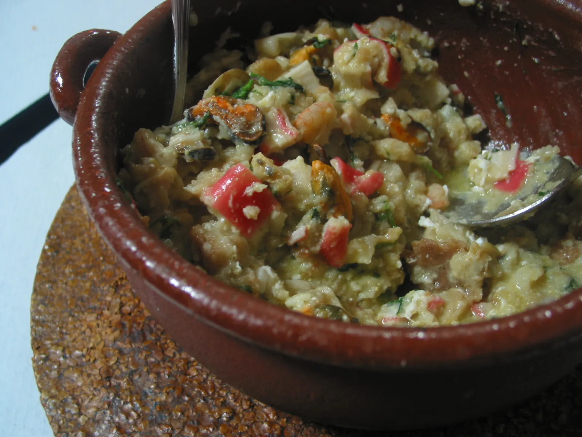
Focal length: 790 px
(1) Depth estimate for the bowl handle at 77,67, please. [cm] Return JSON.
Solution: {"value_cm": 33.8}
